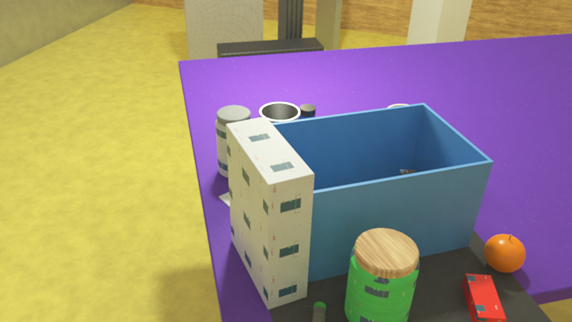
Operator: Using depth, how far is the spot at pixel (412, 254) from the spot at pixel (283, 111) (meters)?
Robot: 0.511 meters
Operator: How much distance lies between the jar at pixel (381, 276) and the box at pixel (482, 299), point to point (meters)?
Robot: 0.189 meters
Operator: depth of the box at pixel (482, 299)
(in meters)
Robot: 0.714 meters
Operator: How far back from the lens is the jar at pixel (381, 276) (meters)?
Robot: 0.627 meters
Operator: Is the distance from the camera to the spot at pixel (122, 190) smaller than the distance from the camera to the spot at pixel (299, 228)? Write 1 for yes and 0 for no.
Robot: 0
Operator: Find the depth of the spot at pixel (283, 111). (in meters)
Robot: 1.071 meters
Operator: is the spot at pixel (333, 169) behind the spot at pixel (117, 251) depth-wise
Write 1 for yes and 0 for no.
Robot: 0
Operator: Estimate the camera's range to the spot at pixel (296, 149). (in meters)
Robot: 0.872 meters
